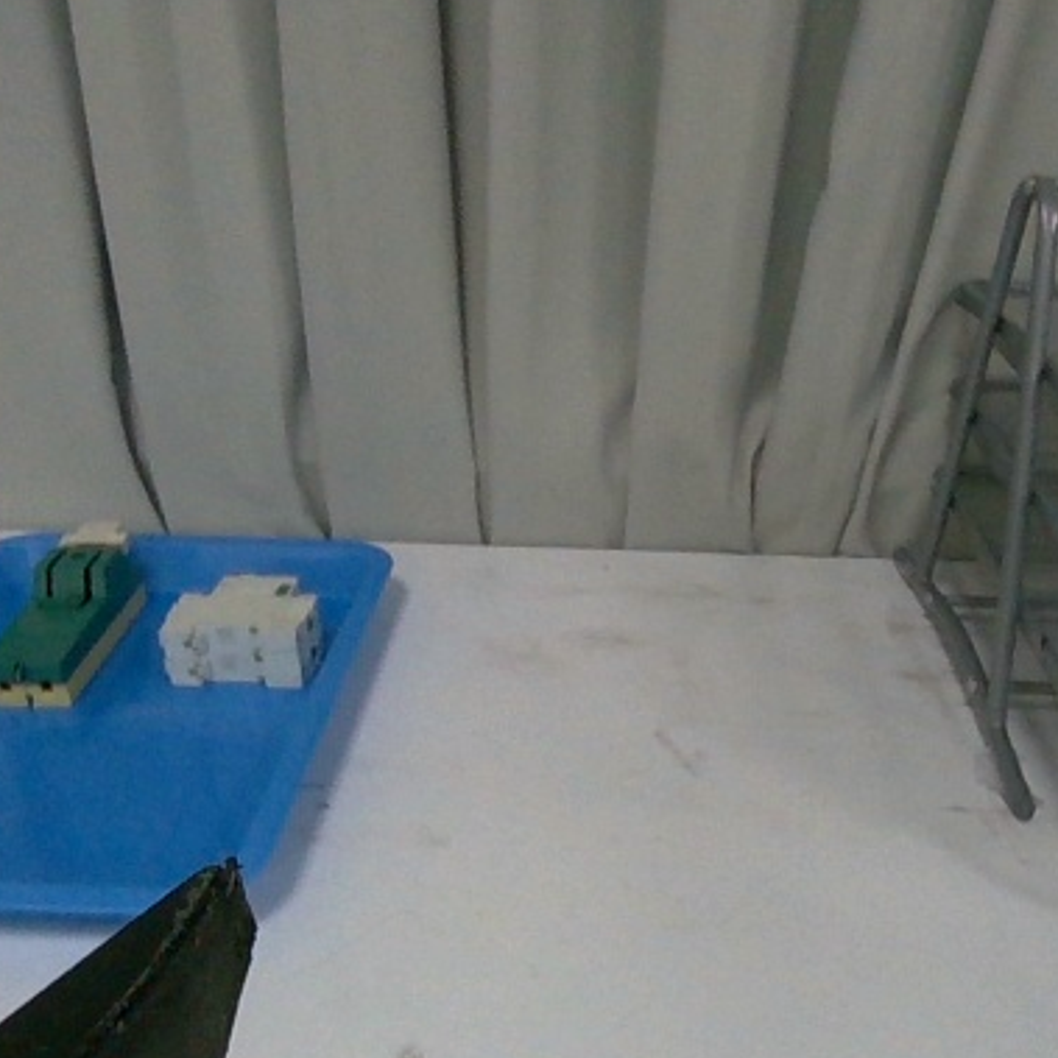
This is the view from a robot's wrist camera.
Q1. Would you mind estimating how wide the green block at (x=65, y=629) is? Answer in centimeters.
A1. 5.6 centimeters

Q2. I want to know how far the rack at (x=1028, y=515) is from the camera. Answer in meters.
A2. 0.541 meters

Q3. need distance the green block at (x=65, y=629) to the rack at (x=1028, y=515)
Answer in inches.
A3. 19.9 inches

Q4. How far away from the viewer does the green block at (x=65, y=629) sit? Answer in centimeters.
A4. 60.6 centimeters

